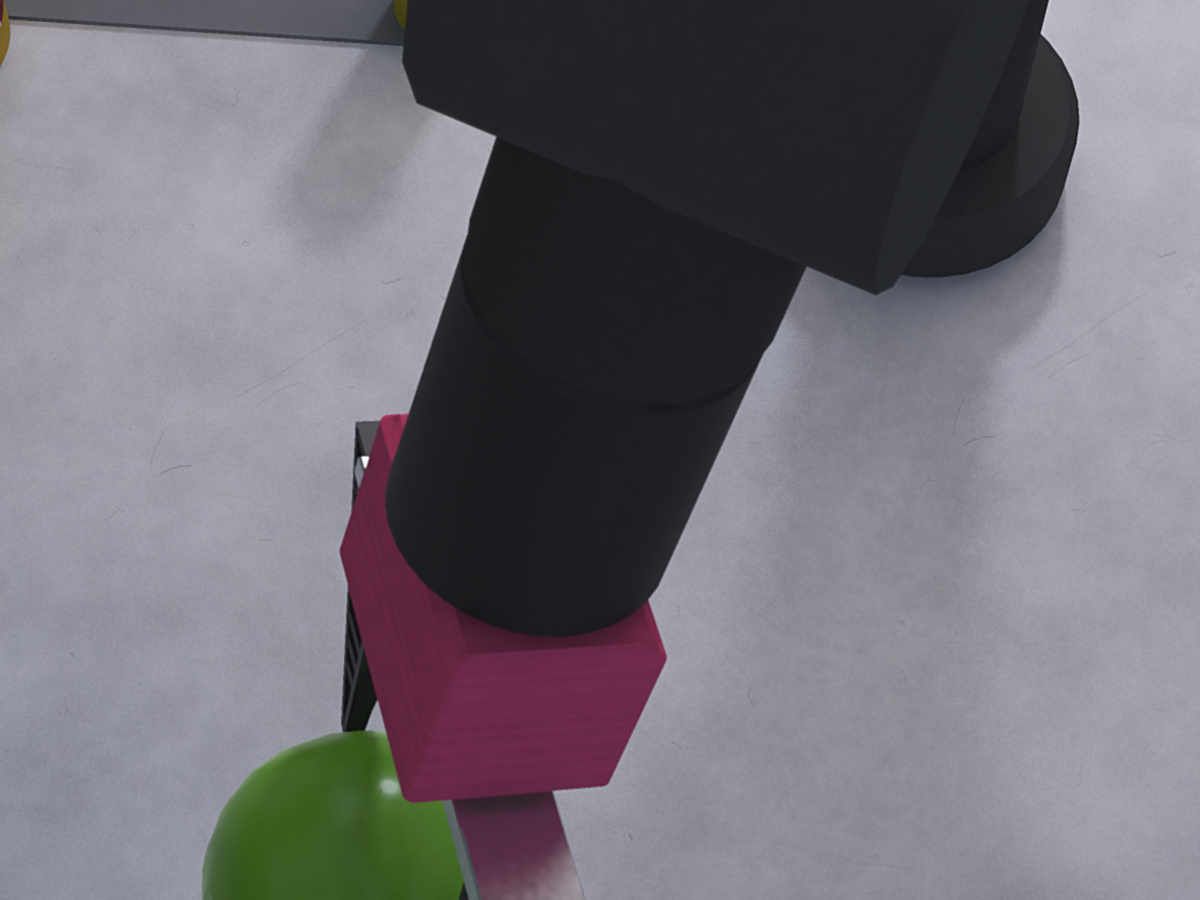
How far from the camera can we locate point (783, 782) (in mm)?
909

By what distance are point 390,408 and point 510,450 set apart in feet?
1.473

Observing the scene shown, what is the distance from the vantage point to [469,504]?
53.5 cm

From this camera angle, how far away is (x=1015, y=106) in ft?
3.125

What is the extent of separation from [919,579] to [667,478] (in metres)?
0.426

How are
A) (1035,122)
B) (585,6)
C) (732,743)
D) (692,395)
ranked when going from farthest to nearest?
(1035,122) > (732,743) > (692,395) > (585,6)

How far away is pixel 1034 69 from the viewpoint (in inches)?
38.89

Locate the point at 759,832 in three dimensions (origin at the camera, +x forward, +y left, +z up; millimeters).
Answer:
(902, -48, -115)

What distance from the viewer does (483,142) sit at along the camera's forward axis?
1013mm

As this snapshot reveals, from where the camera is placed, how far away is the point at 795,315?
0.984 meters

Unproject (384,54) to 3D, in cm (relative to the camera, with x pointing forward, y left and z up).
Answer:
(102.9, 7.4, 13.6)

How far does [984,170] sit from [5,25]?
33.5cm

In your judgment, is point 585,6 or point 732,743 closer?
point 585,6

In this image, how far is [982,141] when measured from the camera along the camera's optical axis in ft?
3.136

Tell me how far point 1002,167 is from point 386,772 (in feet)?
1.305

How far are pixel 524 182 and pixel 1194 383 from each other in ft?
1.739

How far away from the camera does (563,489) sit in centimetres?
52.3

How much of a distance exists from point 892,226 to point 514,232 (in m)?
0.072

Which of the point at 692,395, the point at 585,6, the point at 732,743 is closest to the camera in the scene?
the point at 585,6

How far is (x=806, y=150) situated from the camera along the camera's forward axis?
0.439 metres

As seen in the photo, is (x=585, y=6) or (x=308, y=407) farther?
(x=308, y=407)

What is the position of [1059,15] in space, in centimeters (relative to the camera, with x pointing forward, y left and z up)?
(104.0, -16.0, 15.1)

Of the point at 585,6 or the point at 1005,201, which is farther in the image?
the point at 1005,201
